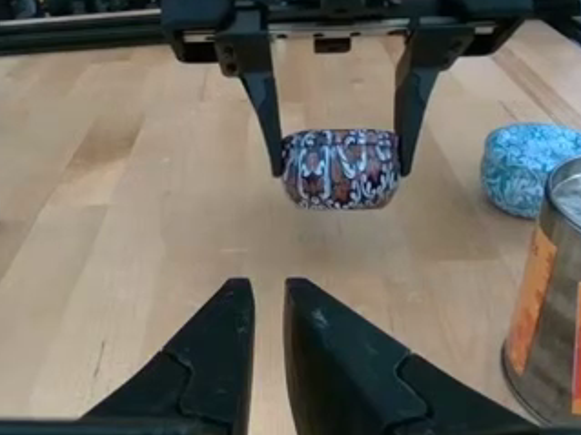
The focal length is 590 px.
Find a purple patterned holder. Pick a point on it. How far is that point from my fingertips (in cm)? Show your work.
Where the fingertips would meet: pixel (264, 304), depth ≈ 11.0 cm
Purple patterned holder: pixel (339, 177), depth ≈ 30.3 cm
Ahead = object depth - fingertip depth = 30.3 - 11.0 = 19.3 cm
Right of the fingertips ≈ 5.7 cm
Down from the fingertips ≈ -3.1 cm
Straight-line distance = sqrt(ahead^2 + right^2 + down^2) = sqrt(19.3^2 + 5.7^2 + (-3.1)^2) = 20.4 cm
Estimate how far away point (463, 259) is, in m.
0.330
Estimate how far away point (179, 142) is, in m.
0.487
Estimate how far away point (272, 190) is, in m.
0.412
